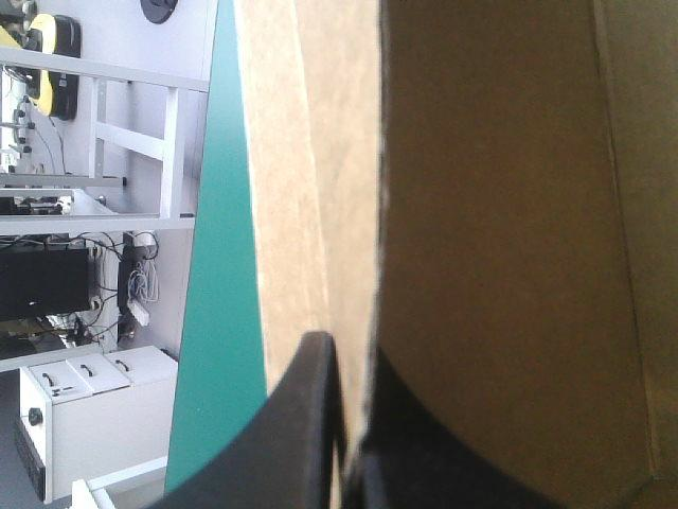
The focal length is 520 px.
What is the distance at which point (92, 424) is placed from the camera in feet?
4.79

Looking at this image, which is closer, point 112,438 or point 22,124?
point 112,438

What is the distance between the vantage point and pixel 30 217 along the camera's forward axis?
135.9 cm

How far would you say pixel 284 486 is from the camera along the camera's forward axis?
0.06 meters

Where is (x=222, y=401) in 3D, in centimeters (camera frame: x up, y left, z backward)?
(-15.6, 10.1, -47.5)

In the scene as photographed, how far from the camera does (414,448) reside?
71 millimetres

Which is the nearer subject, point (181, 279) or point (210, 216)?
point (210, 216)

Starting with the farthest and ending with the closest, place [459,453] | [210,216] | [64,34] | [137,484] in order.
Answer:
[64,34], [137,484], [210,216], [459,453]

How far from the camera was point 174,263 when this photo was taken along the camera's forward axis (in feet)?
5.40

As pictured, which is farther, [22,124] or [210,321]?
[22,124]

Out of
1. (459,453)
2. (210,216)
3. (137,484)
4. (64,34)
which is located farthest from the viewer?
(64,34)

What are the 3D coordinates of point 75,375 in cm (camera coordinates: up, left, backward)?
(-42.7, 74.8, -152.9)

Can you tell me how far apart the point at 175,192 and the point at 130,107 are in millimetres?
601

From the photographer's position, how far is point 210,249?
48.8cm

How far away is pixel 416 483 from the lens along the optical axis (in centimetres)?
6.3

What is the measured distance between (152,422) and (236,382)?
127.0cm

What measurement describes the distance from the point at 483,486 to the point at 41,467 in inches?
66.82

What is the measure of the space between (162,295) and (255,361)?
4.470 ft

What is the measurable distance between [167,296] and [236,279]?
1.31 metres

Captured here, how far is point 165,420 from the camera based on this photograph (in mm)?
1583

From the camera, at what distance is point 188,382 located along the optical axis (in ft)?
1.72

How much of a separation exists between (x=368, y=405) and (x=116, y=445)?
65.80 inches

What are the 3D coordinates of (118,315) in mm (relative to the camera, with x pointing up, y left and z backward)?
(-293, 729, -1774)
